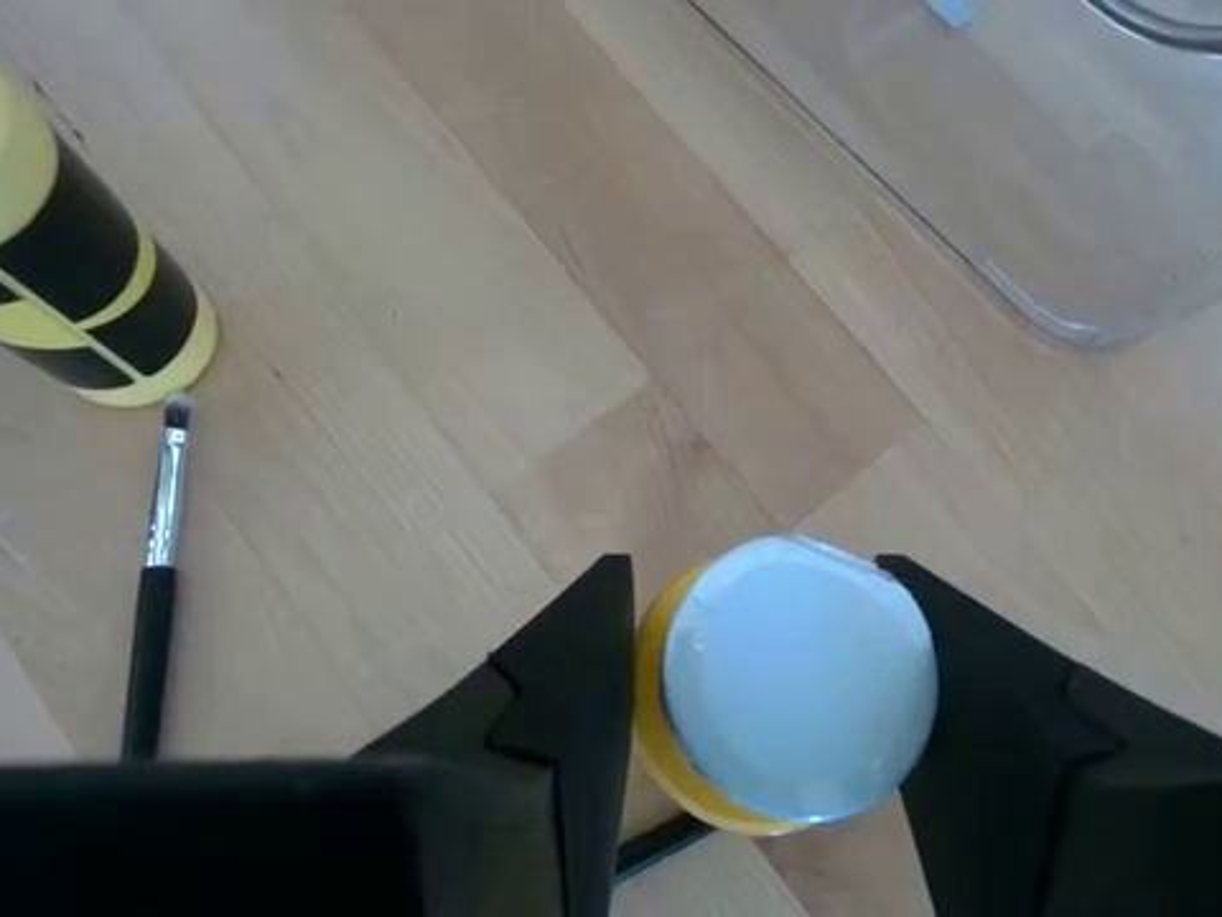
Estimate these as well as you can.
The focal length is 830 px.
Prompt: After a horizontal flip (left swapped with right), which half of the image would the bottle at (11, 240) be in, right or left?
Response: right

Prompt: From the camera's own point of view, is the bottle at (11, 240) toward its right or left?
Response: left

